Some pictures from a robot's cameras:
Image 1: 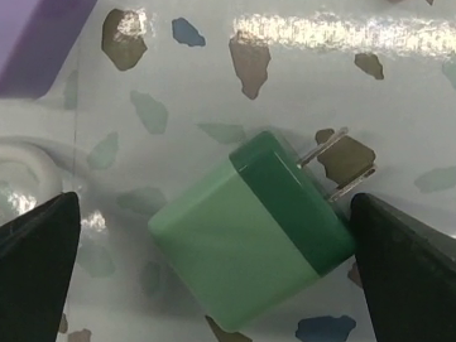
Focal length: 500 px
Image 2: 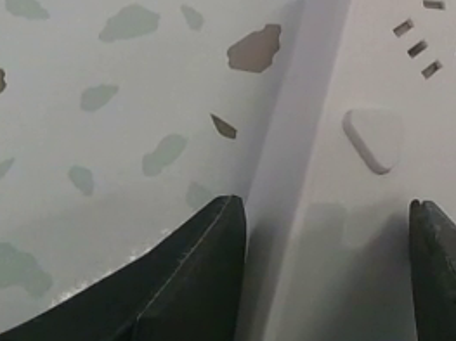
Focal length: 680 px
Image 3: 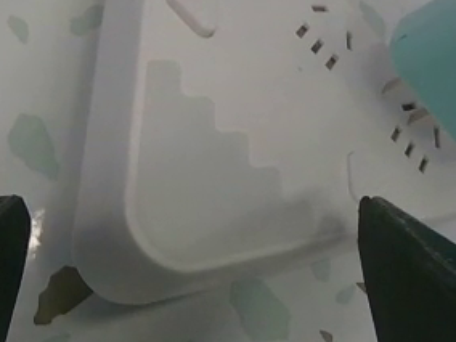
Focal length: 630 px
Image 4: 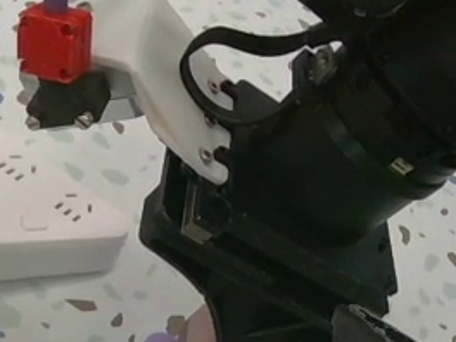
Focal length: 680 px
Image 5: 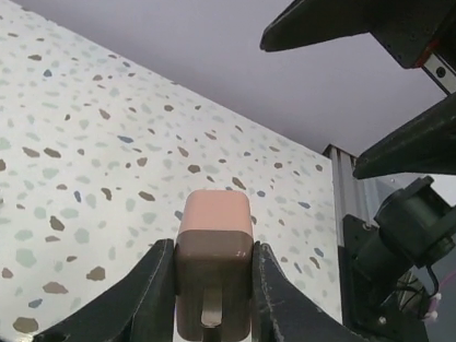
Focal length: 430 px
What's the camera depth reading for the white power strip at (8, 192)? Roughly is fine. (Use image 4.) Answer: ~37 cm.
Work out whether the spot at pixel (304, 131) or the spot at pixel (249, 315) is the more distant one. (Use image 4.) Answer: The spot at pixel (249, 315).
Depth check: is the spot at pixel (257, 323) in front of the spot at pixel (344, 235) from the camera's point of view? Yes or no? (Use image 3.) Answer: No.
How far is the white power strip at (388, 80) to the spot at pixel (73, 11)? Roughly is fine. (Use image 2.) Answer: ~9 cm.
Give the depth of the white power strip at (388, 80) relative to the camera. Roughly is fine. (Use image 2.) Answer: ~16 cm.
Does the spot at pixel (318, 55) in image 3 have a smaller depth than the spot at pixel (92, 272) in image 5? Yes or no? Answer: Yes.
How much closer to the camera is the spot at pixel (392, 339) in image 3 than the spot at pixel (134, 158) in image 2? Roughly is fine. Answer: 6 cm.
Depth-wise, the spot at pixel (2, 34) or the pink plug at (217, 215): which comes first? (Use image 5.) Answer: The pink plug at (217, 215).
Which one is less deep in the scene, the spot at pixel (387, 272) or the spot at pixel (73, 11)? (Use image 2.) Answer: The spot at pixel (387, 272).
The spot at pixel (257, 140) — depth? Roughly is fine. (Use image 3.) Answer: ~15 cm.
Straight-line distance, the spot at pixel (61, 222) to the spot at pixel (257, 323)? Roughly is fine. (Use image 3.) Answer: ~7 cm.
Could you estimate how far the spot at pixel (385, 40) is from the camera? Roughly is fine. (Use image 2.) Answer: ~16 cm.
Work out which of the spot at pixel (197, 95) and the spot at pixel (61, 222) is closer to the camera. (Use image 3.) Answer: The spot at pixel (197, 95).
